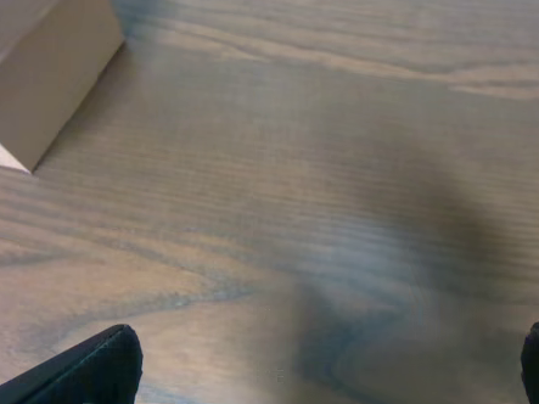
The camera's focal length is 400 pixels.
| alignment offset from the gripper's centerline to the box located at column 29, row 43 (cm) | 17.2 to the left; 6.6 up |
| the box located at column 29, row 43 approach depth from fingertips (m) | 0.172 |
